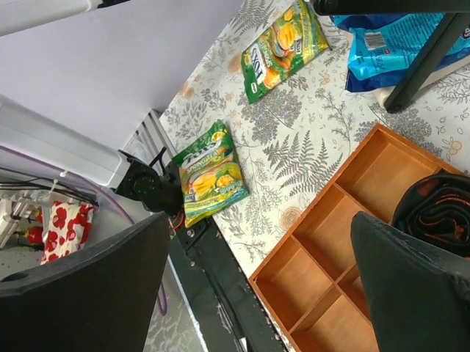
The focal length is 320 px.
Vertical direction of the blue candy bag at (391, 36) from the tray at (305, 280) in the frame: up
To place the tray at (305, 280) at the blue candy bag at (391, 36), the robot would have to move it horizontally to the right in the image.
